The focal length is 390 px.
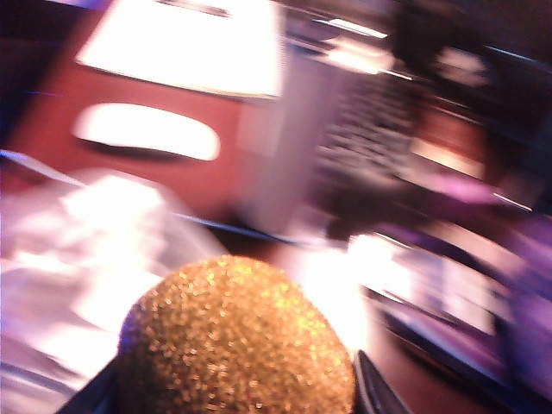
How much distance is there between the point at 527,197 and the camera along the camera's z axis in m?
0.492

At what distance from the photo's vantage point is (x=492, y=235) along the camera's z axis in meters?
0.434

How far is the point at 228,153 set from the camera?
0.427m

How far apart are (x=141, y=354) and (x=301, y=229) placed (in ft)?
0.989

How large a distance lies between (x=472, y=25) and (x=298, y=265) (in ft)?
1.659

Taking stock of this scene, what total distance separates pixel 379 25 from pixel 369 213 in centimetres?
35.2

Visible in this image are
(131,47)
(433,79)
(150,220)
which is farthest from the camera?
(433,79)

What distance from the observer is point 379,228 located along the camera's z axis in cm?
38.3

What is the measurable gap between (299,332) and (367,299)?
10.67 inches

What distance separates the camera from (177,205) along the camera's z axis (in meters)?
0.368

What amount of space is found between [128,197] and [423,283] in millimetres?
280

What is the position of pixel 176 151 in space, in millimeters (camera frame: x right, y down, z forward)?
(-107, -56, 402)

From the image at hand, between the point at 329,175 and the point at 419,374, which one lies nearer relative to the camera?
the point at 419,374

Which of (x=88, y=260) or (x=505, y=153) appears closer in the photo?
(x=88, y=260)

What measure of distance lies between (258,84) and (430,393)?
394 mm

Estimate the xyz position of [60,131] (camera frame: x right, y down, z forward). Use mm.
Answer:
(-221, -75, 396)

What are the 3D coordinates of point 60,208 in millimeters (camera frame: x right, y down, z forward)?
(-189, 2, 339)

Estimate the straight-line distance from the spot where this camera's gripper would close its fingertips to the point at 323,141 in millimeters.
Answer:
220

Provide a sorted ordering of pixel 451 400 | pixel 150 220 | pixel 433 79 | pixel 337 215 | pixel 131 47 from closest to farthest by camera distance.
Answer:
pixel 451 400, pixel 150 220, pixel 337 215, pixel 131 47, pixel 433 79

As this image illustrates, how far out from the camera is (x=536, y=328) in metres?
0.288

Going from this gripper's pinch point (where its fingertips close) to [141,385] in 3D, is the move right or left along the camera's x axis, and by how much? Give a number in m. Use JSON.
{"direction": "left", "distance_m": 0.020}

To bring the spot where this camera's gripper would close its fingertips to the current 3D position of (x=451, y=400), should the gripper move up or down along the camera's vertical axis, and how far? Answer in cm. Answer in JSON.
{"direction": "down", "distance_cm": 11.2}

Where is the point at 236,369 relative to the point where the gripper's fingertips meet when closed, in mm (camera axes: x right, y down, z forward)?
(0, -3, -15)

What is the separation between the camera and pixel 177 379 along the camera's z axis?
7.9 centimetres

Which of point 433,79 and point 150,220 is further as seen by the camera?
point 433,79

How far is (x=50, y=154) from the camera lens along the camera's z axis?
0.375 meters

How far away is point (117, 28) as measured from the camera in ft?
1.744
